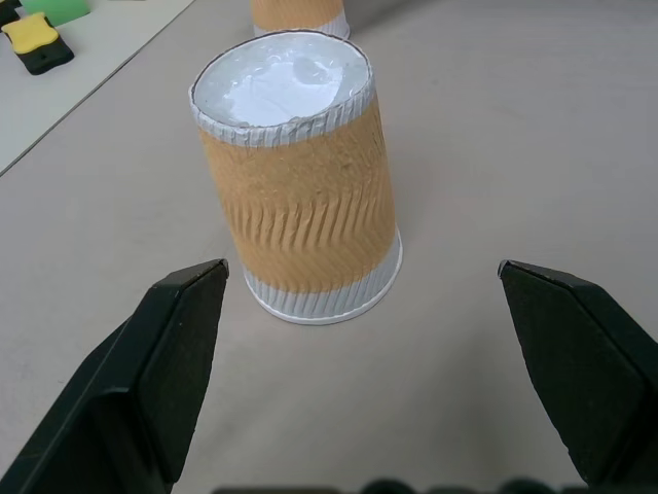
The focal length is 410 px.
Which of the two, pixel (642, 48) or pixel (428, 223), is further from the camera?
=> pixel (642, 48)
Camera distance of pixel (519, 134)?
=> about 21.2cm
Measure the straight-line distance from pixel (519, 134) to pixel (375, 340).
=> about 13.8cm
What's the depth to pixel (375, 340)?
=> about 15.5cm
What's the camera depth reading for pixel (292, 231)?
=> about 13.4cm
i need the depth for pixel (322, 459)
=> about 13.2cm
Estimate the true distance between pixel (292, 231) and pixel (642, 48).
=> about 25.4cm
